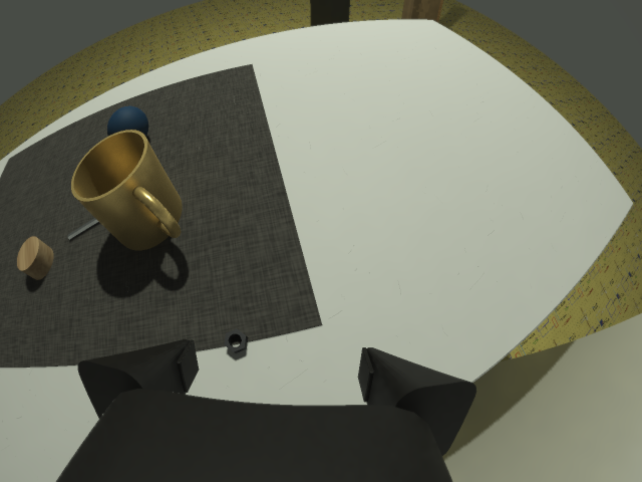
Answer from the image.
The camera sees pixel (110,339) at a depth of twenty centimetres.
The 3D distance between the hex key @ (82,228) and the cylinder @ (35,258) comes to seven centimetres.
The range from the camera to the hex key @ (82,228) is twenty-five centimetres.
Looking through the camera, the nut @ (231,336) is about twenty-one centimetres away.
